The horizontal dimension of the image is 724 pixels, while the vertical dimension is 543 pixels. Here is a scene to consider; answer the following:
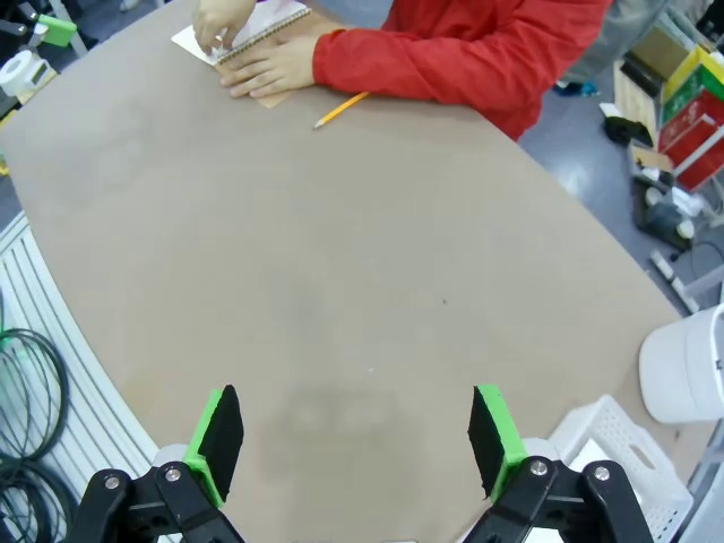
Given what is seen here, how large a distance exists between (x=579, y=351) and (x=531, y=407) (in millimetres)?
97

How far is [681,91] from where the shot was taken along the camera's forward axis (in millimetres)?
1644

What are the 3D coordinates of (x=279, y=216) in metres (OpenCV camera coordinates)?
(-0.097, -0.078, 0.475)

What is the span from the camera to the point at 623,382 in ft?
1.437

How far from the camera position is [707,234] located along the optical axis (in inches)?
63.76

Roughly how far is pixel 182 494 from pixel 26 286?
29.34 inches

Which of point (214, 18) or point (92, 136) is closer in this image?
point (214, 18)

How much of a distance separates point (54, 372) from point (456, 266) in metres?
0.631

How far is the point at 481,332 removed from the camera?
1.469 feet

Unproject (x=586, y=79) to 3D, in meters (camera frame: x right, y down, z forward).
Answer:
(1.148, -1.039, 1.701)

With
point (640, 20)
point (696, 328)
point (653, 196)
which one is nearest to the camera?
point (696, 328)

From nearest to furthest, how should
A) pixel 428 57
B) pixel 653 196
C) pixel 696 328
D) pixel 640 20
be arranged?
pixel 696 328, pixel 428 57, pixel 640 20, pixel 653 196

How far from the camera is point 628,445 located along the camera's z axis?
14.28 inches

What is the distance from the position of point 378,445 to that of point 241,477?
0.485 feet

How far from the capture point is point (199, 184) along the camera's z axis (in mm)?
482

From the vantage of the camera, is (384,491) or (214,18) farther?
(214,18)

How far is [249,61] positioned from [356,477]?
21.95 inches

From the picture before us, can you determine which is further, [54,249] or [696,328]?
[54,249]

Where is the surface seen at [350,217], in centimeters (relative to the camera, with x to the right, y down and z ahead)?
(-1.4, -7.7, 48.1)

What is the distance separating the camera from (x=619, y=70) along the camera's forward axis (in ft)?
6.292

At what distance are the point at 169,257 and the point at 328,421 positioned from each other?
0.864 feet

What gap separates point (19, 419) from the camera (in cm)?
49.2

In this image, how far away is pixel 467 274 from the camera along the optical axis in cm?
46.8
